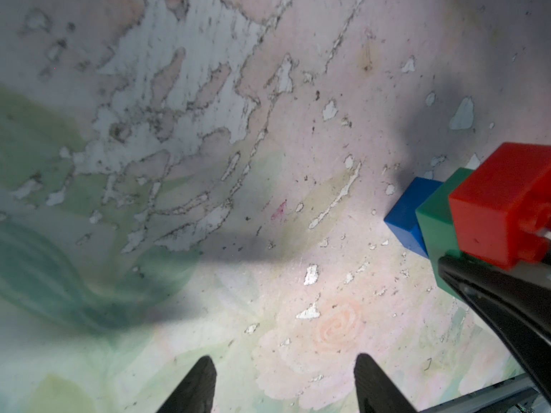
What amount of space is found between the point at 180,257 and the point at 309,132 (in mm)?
74

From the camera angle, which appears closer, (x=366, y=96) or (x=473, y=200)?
(x=473, y=200)

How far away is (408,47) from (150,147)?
120 mm

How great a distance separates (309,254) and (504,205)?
7.9cm

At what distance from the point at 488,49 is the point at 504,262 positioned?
0.117m

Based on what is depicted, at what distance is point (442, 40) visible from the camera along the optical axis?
12.0 cm

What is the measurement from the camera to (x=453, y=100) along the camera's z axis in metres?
0.134

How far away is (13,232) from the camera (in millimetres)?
79

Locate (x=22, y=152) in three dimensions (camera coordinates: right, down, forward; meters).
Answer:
(-0.075, -0.015, 0.075)

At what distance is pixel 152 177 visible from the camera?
0.089 m

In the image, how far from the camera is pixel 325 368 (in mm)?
156

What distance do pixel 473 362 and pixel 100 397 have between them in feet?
1.139

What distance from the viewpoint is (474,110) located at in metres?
0.143

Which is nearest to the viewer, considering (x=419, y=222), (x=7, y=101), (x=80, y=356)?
(x=7, y=101)

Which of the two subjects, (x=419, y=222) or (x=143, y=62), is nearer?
(x=143, y=62)

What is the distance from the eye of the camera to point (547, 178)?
0.077m

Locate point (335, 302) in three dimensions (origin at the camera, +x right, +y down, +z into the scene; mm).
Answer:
(36, 55, 142)

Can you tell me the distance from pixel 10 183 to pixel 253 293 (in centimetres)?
9.4

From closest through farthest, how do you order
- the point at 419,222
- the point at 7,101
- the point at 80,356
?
the point at 7,101
the point at 80,356
the point at 419,222

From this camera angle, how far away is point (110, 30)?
0.075m

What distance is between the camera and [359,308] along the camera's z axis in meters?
0.153

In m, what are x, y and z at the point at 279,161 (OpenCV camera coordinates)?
(0.002, -0.018, 0.106)

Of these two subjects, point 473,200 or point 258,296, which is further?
point 258,296
